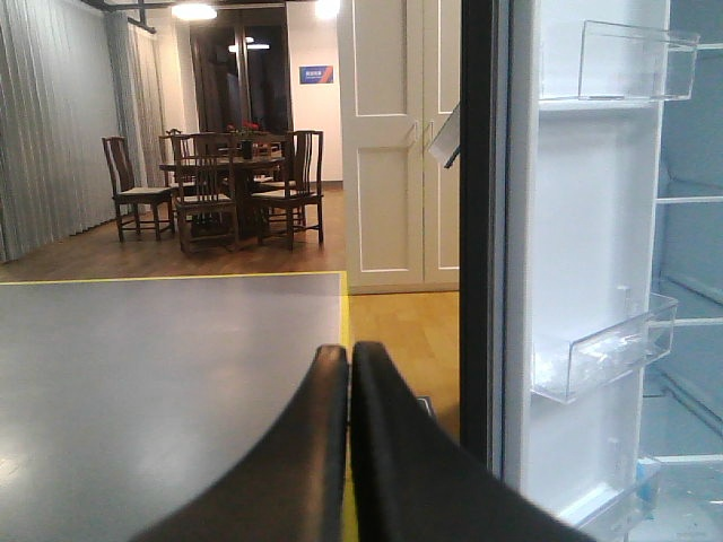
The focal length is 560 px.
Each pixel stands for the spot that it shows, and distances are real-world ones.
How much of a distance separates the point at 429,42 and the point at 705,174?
225.5 centimetres

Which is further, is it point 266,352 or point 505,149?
point 266,352

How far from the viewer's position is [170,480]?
1.773 m

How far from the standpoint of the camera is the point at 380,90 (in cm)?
338.5

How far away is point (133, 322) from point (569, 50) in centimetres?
306.4

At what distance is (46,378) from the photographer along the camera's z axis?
2.578 meters

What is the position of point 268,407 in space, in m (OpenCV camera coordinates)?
(-0.313, 0.633, 2.201)

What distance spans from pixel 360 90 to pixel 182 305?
1747mm

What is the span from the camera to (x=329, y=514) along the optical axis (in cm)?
6.2

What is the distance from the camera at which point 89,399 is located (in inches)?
92.83

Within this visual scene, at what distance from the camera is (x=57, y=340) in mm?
3068

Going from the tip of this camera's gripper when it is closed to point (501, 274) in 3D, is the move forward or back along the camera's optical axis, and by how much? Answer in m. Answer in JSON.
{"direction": "forward", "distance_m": 0.608}

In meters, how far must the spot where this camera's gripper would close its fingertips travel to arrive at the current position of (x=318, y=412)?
0.034

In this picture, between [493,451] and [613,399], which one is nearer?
[493,451]

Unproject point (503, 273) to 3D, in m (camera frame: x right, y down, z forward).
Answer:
(0.202, 0.036, 0.728)

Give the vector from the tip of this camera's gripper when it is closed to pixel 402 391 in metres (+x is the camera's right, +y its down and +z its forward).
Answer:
(0.009, -0.006, -0.026)

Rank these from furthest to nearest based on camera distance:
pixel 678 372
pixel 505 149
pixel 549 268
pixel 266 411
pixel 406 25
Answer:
pixel 406 25
pixel 266 411
pixel 678 372
pixel 549 268
pixel 505 149

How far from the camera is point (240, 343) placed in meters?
2.881

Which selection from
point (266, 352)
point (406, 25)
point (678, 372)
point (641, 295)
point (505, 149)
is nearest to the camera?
point (505, 149)

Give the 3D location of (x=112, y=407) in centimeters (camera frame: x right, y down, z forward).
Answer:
(-95.1, 65.2, 227.8)

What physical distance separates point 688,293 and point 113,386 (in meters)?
2.205

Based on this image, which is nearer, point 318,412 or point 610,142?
point 318,412

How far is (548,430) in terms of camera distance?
82.9 centimetres

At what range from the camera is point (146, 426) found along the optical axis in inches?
83.36

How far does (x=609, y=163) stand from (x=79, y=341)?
9.615 feet

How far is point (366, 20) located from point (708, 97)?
7.799 ft

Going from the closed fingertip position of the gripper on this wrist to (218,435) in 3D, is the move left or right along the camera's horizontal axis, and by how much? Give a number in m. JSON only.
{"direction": "left", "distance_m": 0.466}
